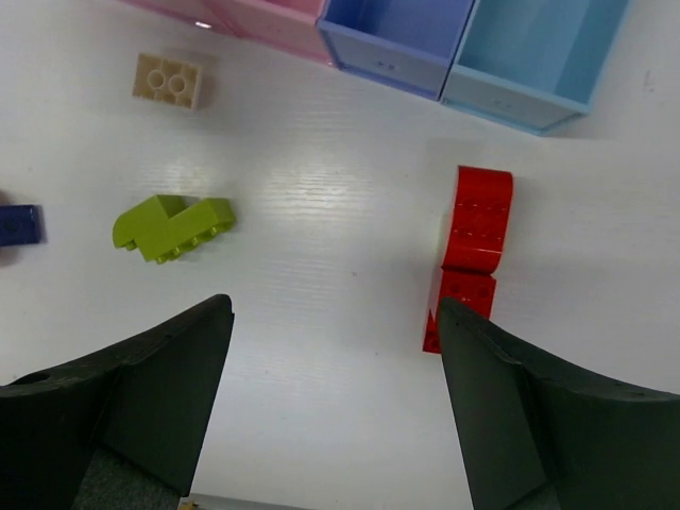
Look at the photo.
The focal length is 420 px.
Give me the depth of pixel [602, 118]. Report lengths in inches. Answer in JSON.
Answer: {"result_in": 10.8}
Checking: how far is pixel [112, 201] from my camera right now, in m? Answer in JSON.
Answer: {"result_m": 0.325}
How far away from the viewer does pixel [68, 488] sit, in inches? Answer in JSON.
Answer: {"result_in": 2.7}
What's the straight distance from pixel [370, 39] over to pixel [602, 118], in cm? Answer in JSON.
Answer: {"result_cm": 17.0}
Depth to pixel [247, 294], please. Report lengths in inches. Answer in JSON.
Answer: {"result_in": 12.6}
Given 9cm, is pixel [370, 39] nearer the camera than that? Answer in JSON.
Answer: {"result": false}
